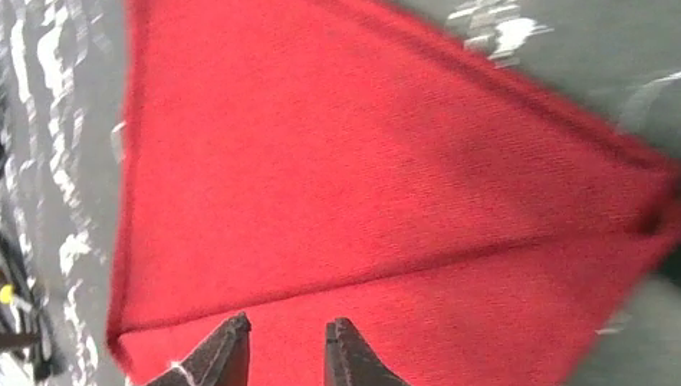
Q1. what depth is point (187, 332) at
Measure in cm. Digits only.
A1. 34

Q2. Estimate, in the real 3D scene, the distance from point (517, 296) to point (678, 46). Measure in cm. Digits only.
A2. 8

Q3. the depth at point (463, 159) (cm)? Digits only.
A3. 20

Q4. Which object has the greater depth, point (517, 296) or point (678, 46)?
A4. point (517, 296)

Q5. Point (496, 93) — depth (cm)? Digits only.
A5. 19

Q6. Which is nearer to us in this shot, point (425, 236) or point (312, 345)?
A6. point (425, 236)

